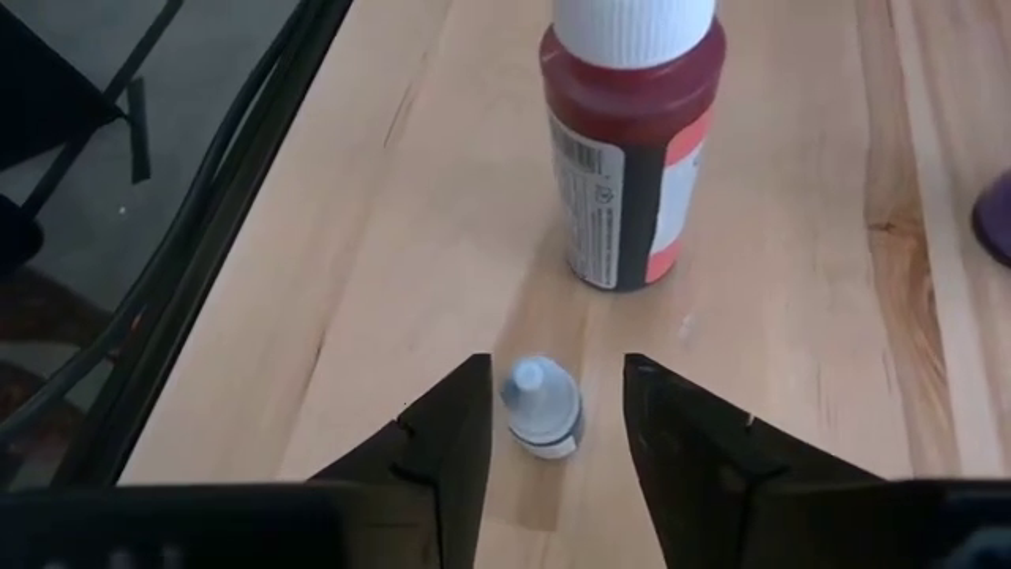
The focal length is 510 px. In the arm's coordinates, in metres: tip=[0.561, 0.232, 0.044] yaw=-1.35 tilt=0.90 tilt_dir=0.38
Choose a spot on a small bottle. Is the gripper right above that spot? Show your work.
Small bottle: pixel (542, 397)
Spot straight below the gripper: (563, 373)
Error right in the image ≈ -0.003 m
Error up in the image ≈ -0.006 m
Image right, in the arm's axes = (cos(yaw), sin(yaw)) = (cos(-1.35), sin(-1.35)) = (0.219, -0.976)
Image up, in the arm's axes = (-sin(yaw), cos(yaw)) = (0.976, 0.219)
Move = error right · image right + error up · image up = -0.003 · (0.219, -0.976) + (-0.006) · (0.976, 0.219) = (-0.007, 0.002) m
Target = tip + move = (0.561, 0.232) + (-0.007, 0.002) = (0.554, 0.234) m
Length of the move = √((-0.007)² + 0.002²) = 0.007 m
Lined up (within 0.02 m)? 0.007 < 0.02, so yes
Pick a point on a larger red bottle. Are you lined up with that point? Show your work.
Larger red bottle: pixel (634, 52)
Spot straight below the gripper: (563, 373)
Error right in the image ≈ 0.019 m
Error up in the image ≈ 0.036 m
Image right, in the arm's axes = (cos(yaw), sin(yaw)) = (cos(-1.35), sin(-1.35)) = (0.219, -0.976)
Image up, in the arm's axes = (-sin(yaw), cos(yaw)) = (0.976, 0.219)
Move = error right · image right + error up · image up = 0.019 · (0.219, -0.976) + 0.036 · (0.976, 0.219) = (0.039, -0.011) m
Target = tip + move = (0.561, 0.232) + (0.039, -0.011) = (0.600, 0.221) m
Length of the move = √(0.039² + (-0.011)²) = 0.041 m
Lined up (within 0.02 m)? 0.041 ≥ 0.02, so no
